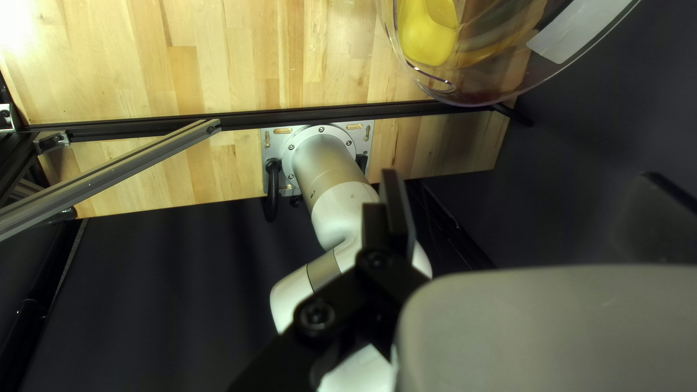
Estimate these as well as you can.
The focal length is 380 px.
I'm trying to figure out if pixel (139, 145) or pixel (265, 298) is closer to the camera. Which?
Pixel (139, 145).

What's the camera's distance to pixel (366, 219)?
12.5 centimetres.

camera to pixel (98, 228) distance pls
86.3 centimetres.

